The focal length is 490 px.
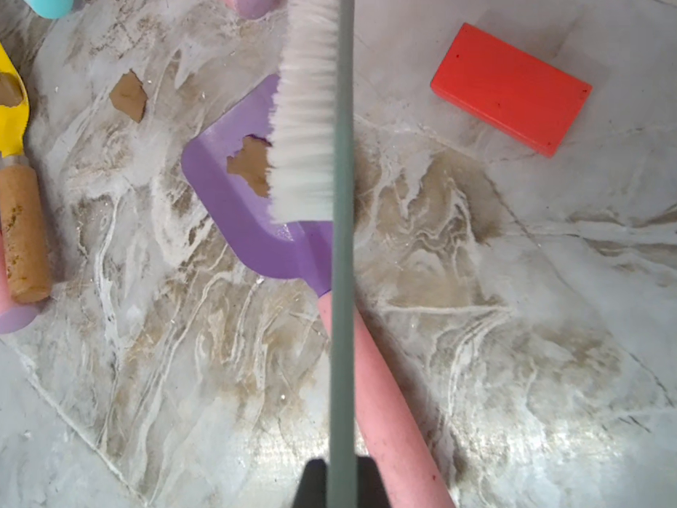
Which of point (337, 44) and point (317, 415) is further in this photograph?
point (317, 415)

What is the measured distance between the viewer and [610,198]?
0.664 ft

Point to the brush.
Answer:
(306,96)

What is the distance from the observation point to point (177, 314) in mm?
284

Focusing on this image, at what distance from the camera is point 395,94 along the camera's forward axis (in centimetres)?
23.3

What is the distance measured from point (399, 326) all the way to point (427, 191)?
0.200ft

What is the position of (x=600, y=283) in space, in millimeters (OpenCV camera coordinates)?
(109, 10, 206)

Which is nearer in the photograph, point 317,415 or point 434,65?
point 434,65

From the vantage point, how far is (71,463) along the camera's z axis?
318mm

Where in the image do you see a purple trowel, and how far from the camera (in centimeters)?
(257,241), 25.2 centimeters

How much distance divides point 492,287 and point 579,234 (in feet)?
0.137

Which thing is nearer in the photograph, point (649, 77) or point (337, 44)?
point (337, 44)

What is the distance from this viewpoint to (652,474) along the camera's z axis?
0.668 feet

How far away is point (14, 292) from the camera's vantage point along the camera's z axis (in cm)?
28.4

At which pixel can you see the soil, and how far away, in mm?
(245, 164), 245 mm

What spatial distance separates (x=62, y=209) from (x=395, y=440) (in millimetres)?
246

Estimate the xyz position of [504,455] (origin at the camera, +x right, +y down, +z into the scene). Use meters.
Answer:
(0.073, 0.081, 0.224)

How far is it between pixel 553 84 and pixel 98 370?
290mm

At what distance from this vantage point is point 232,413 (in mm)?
274

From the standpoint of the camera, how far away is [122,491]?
0.303m
